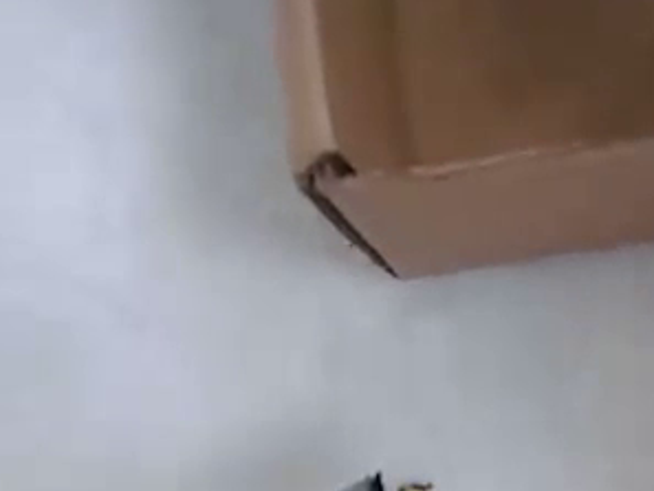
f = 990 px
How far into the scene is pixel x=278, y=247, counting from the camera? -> ~16.3 cm
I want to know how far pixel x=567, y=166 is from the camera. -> ~10.9 cm
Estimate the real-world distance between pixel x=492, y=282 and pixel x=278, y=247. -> ~3.5 cm
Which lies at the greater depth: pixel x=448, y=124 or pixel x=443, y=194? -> pixel x=448, y=124
